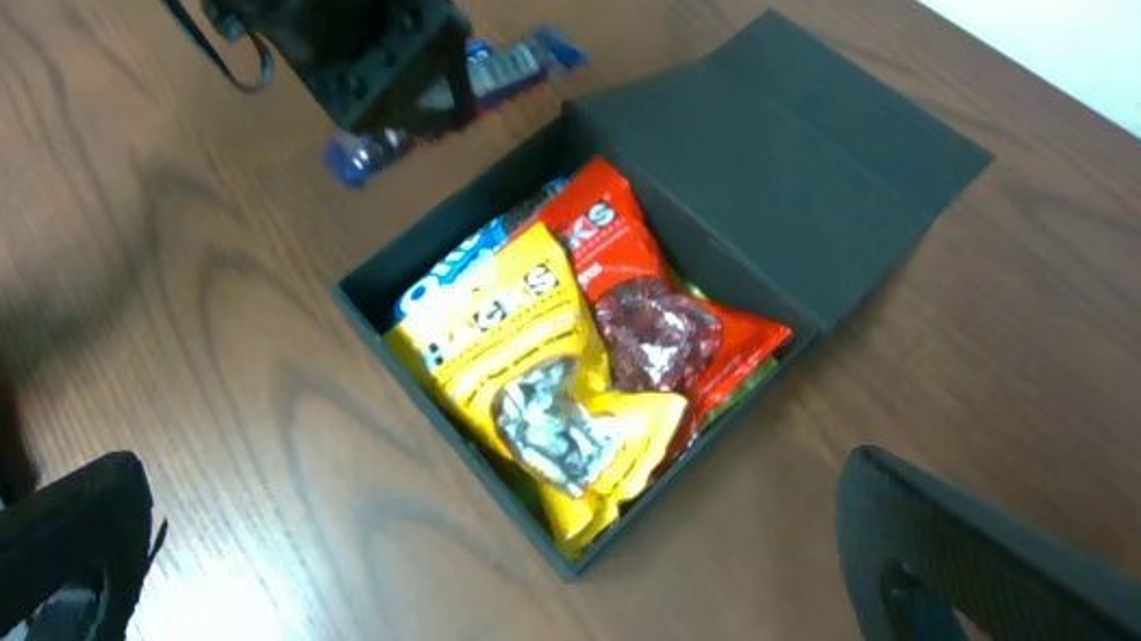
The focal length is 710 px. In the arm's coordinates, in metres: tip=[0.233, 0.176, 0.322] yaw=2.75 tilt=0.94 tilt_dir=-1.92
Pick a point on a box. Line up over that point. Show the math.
Box: at (796, 172)
Going straight down, the gripper lands at: (518, 608)
Error right in the image ≈ 0.189 m
Error up in the image ≈ 0.258 m
Image right, in the arm's axes = (cos(yaw), sin(yaw)) = (cos(2.75), sin(2.75)) = (-0.924, 0.382)
Image up, in the arm's axes = (-sin(yaw), cos(yaw)) = (-0.382, -0.924)
Move = error right × image right + error up × image up = 0.189 × (-0.924, 0.382) + 0.258 × (-0.382, -0.924) = (-0.273, -0.166) m
Goal = tip + move = (0.233, 0.176) + (-0.273, -0.166) = (-0.040, 0.010) m
Distance to move = √((-0.273)² + (-0.166)²) = 0.320 m
Lined up before moving (within 0.02 m)? 0.320 ≥ 0.02, so no
